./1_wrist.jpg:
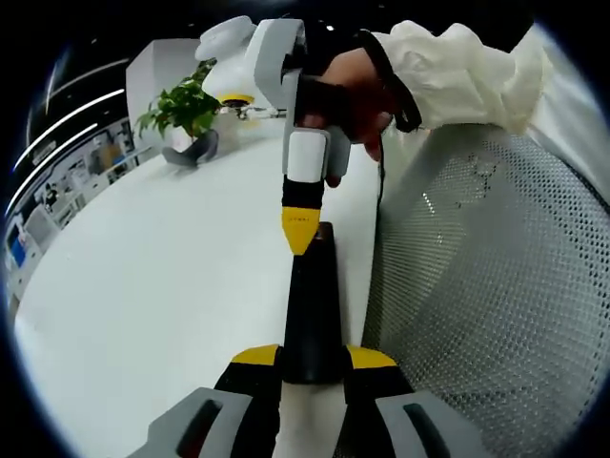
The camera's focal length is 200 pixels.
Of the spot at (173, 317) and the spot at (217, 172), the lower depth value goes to the spot at (173, 317).
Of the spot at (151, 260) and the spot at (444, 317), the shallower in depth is the spot at (444, 317).
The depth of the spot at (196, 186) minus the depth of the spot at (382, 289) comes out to 0.159 m.
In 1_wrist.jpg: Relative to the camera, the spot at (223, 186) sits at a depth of 0.329 m.
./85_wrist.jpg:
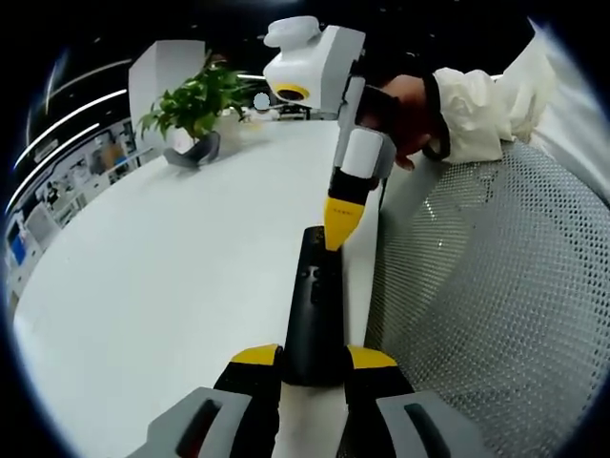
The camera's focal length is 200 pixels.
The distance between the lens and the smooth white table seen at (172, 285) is 0.163 m.
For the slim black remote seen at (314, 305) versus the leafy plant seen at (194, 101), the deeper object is the leafy plant.
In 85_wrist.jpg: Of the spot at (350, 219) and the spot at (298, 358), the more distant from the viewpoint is the spot at (350, 219).
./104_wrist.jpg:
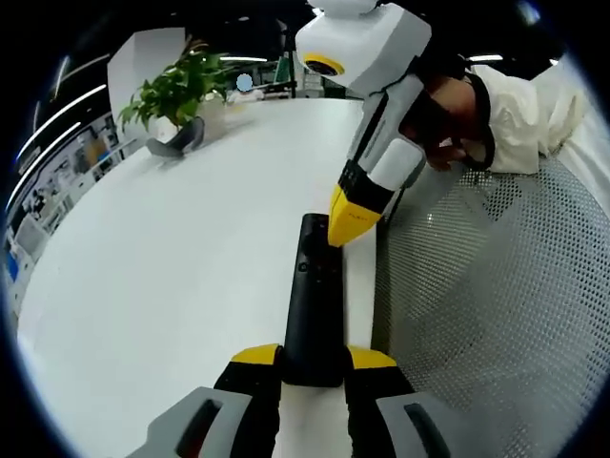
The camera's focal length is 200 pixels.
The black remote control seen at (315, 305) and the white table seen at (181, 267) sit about 0.141 m from each other.
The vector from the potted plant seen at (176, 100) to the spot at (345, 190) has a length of 0.567 m.
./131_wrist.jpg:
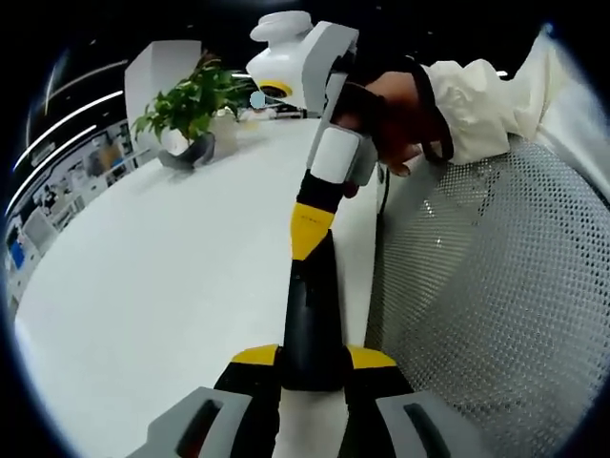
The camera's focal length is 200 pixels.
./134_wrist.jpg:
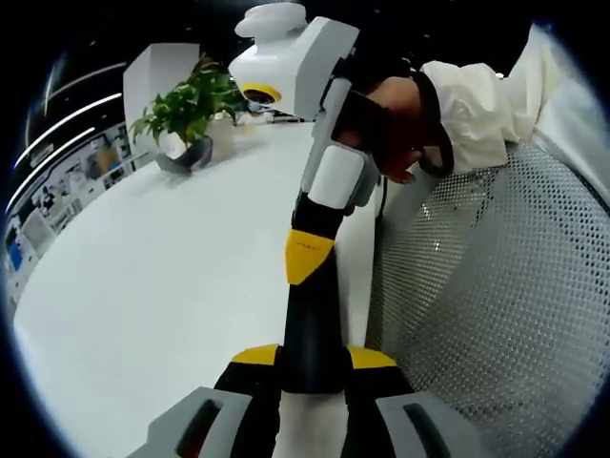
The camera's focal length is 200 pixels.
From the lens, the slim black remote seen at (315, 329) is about 0.113 m away.
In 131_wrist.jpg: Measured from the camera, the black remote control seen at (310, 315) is 0.124 m away.
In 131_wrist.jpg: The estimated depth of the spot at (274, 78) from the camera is 0.096 m.
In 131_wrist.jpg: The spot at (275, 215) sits 0.251 m from the camera.
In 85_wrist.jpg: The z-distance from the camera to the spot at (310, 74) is 0.098 m.
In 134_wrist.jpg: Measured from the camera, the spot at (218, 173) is 0.419 m away.
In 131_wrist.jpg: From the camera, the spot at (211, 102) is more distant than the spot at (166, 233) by 0.173 m.
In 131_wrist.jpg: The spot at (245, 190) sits 0.313 m from the camera.
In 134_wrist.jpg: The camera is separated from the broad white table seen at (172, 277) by 0.174 m.
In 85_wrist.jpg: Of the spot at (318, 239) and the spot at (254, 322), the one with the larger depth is the spot at (318, 239).
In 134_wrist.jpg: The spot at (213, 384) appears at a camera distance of 0.101 m.
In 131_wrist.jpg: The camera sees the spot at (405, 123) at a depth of 0.102 m.
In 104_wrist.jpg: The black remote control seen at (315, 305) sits 0.128 m from the camera.
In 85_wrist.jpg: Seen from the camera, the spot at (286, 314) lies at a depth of 0.148 m.
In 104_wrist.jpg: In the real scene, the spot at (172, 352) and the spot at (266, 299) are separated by 0.093 m, point to point.
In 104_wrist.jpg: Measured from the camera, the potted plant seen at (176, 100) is 0.335 m away.
